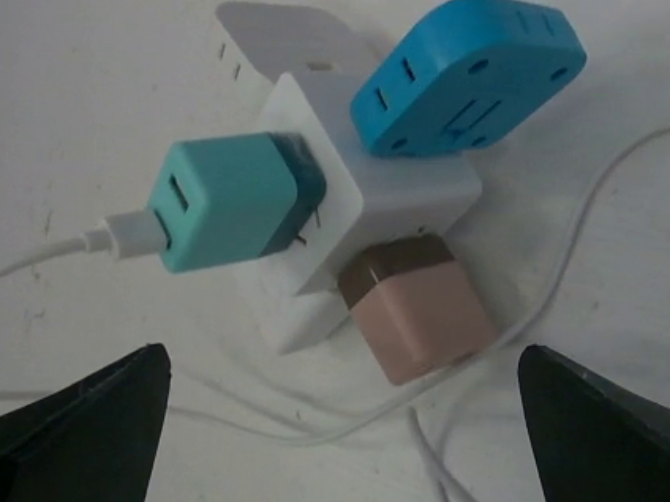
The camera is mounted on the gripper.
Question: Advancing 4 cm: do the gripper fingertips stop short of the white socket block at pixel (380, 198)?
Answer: yep

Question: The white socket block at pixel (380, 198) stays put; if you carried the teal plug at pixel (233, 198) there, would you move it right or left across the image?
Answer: right

